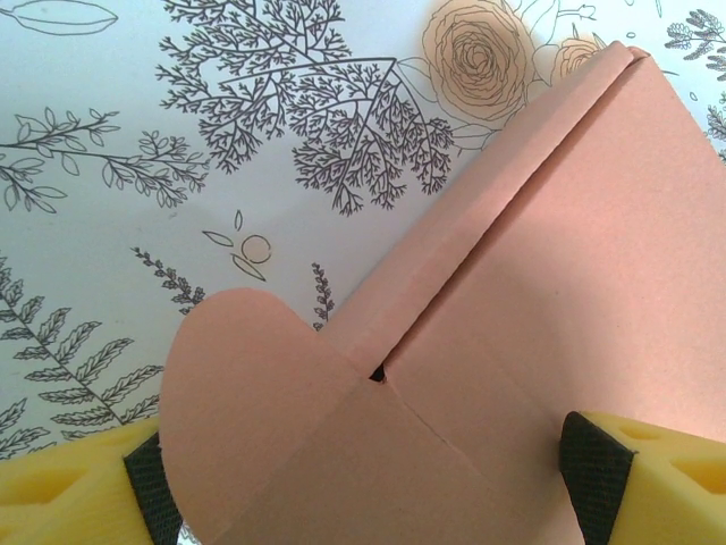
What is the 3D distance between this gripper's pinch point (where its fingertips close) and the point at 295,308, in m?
0.040

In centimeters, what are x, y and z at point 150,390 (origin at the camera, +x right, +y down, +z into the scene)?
(-5.2, 2.8, 10.5)

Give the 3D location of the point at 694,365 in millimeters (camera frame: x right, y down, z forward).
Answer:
(82, 23, 110)

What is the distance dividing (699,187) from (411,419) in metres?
0.096

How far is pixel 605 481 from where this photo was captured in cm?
7.7

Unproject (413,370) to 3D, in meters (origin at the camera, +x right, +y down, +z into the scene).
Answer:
(0.009, 0.018, 0.083)

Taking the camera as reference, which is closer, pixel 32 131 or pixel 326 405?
pixel 326 405

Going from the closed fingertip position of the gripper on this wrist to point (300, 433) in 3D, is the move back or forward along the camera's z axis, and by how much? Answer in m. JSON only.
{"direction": "back", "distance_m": 0.020}

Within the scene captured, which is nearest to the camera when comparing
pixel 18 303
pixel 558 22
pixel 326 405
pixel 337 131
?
pixel 326 405

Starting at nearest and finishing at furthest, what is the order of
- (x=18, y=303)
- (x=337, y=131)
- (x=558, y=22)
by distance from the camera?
(x=18, y=303), (x=337, y=131), (x=558, y=22)

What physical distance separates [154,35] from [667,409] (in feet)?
0.509

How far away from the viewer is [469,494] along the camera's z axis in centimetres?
8.6

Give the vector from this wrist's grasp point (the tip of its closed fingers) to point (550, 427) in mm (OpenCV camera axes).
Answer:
(38, -1, 1)

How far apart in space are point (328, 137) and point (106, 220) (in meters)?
0.059

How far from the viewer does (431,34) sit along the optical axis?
13.1 cm

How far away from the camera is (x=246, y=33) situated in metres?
0.114

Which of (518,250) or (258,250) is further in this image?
(258,250)

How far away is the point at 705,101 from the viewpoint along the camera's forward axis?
0.169 m

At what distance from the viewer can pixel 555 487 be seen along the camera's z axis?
9.5 centimetres

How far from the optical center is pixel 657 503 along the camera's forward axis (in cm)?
6.4

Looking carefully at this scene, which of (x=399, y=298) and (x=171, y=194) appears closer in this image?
(x=399, y=298)

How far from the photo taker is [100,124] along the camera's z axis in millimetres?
103

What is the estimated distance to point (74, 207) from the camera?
10.0 cm

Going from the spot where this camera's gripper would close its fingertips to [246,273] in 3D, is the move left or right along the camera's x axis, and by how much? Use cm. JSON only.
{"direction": "left", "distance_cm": 3.2}

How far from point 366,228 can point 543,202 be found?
4.8 centimetres
